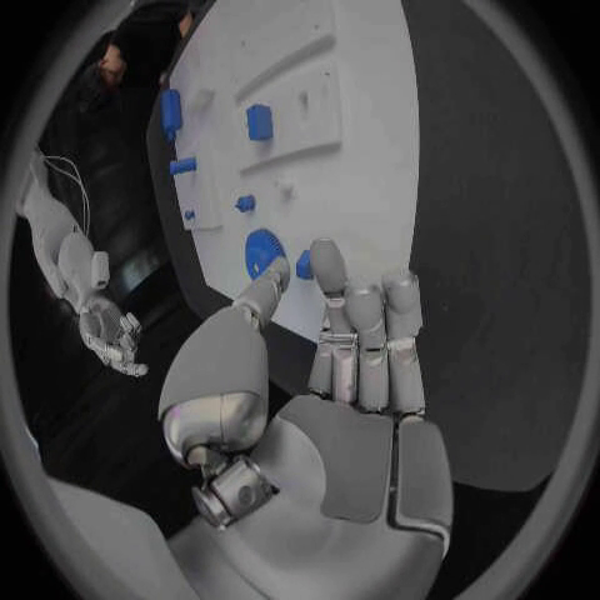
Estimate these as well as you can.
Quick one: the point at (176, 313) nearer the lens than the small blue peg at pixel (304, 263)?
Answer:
Nope.
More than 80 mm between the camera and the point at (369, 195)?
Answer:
Yep.
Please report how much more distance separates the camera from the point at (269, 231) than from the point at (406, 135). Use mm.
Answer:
Roughly 94 mm.
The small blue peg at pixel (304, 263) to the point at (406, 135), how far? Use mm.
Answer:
Roughly 104 mm.
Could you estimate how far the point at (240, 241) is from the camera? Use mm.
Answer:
Roughly 210 mm.
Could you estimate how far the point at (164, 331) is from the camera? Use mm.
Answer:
Roughly 880 mm.
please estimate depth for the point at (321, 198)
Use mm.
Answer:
Roughly 125 mm.
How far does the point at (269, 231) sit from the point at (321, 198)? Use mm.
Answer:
Roughly 65 mm.
